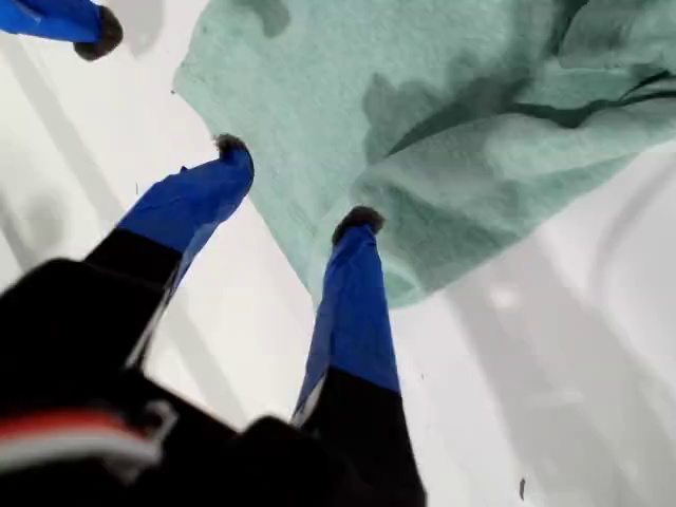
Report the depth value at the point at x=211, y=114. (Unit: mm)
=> Roughly 319 mm.
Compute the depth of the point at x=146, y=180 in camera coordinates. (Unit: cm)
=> Roughly 36.9 cm.
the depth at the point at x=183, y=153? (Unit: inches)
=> Roughly 13.5 in.
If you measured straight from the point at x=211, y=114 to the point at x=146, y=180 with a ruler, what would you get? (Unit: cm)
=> Roughly 8.4 cm.
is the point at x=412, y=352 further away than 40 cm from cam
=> No.
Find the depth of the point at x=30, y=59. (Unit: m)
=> Roughly 0.413 m.
